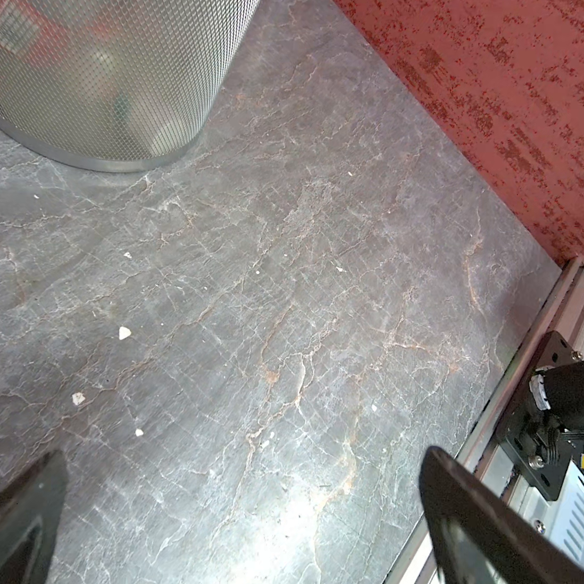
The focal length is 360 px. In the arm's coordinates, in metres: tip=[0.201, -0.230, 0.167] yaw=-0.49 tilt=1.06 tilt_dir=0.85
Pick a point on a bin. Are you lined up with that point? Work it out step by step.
Bin: at (94, 48)
Spot straight below the gripper: (143, 489)
Gap right in the image ≈ -0.075 m
Gap up in the image ≈ 0.216 m
Image right, in the arm's axes = (cos(yaw), sin(yaw)) = (cos(-0.49), sin(-0.49)) = (0.882, -0.471)
Image up, in the arm's axes = (-sin(yaw), cos(yaw)) = (0.471, 0.882)
Move = gap right × image right + gap up × image up = -0.075 × (0.882, -0.471) + 0.216 × (0.471, 0.882) = (0.036, 0.226) m
Goal = tip + move = (0.201, -0.230) + (0.036, 0.226) = (0.237, -0.004) m
Length of the move = √(0.036² + 0.226²) = 0.229 m
Lined up (within 0.02 m)? 0.229 ≥ 0.02, so no
